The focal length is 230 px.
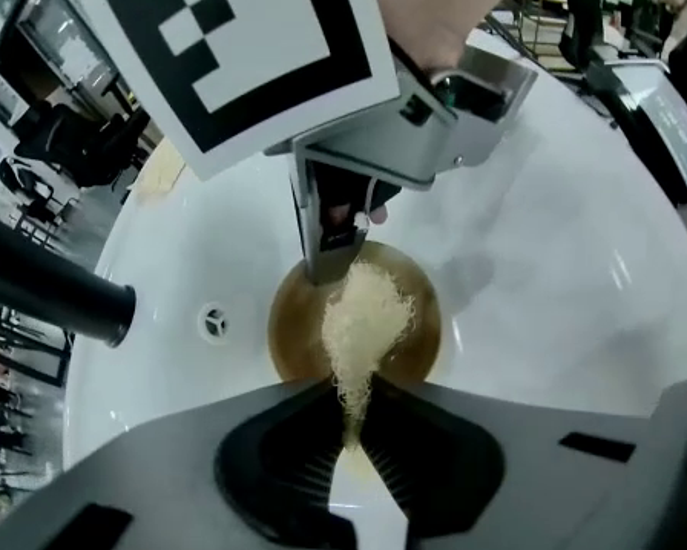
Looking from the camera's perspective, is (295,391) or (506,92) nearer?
(295,391)

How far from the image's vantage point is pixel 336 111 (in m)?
0.062

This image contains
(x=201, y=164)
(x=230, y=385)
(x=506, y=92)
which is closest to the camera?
(x=201, y=164)

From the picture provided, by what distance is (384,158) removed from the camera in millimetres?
85

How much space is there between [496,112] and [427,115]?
68 millimetres

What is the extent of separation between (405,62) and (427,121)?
0.024 metres

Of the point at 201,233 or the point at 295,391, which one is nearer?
the point at 295,391

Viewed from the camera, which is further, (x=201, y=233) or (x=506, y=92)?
(x=201, y=233)

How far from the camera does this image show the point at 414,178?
0.311 ft

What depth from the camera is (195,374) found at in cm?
12.1

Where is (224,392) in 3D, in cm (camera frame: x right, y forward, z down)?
(-7.6, 13.2, 7.6)

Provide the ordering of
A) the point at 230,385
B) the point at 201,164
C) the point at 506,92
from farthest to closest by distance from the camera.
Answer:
1. the point at 230,385
2. the point at 506,92
3. the point at 201,164

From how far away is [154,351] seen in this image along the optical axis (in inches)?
4.46

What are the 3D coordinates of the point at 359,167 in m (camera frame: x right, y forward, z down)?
(0.006, 0.084, -0.042)

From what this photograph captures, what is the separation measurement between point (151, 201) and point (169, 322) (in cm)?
12.4

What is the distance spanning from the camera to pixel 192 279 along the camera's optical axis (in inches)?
5.52

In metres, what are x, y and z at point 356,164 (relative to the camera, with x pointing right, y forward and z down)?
(0.005, 0.083, -0.042)

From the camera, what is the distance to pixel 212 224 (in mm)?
163

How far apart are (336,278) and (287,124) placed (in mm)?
108

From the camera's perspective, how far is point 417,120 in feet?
0.250

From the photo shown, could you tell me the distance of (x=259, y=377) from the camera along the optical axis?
15.7 cm

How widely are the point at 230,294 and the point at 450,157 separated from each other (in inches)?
6.66

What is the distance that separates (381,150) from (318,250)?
0.066 metres
